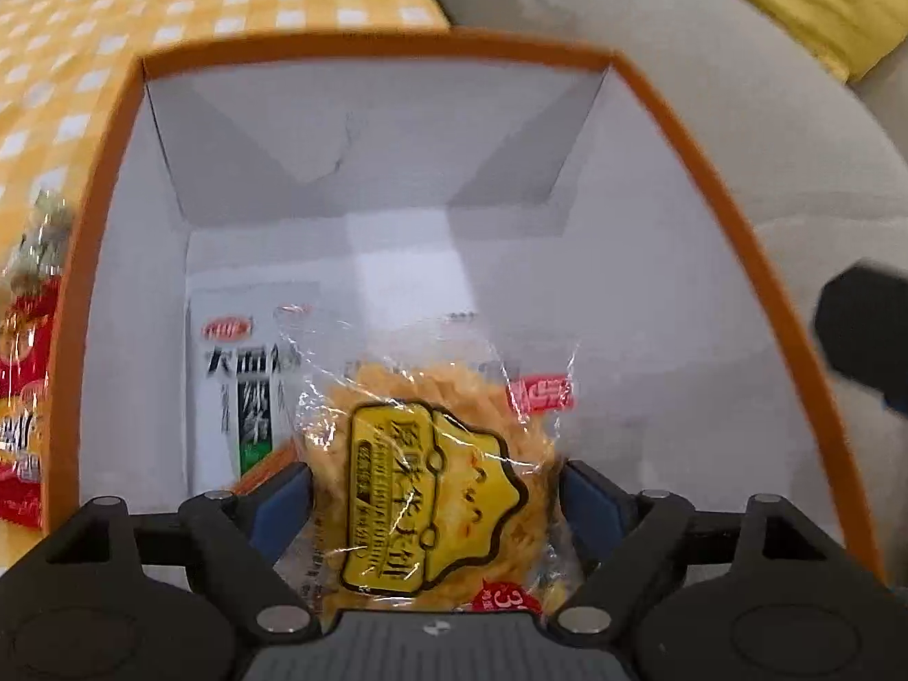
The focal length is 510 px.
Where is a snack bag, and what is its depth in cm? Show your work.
Position in the image: (431, 455)
Opposite edges: (309, 465), (558, 458)
Size in pixels = sqrt((558 - 309)^2 + (465 - 458)^2) = 249 px
Real size ≈ 6.8 cm
Distance from the camera = focal length * real size / size in pixels = 510 * 6.8 / 249 = 13.9 cm
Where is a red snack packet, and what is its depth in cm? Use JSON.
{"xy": [12, 409], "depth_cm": 16.1}
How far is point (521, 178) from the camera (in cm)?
26.7
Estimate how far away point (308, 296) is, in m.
0.240
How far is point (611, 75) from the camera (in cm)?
20.4
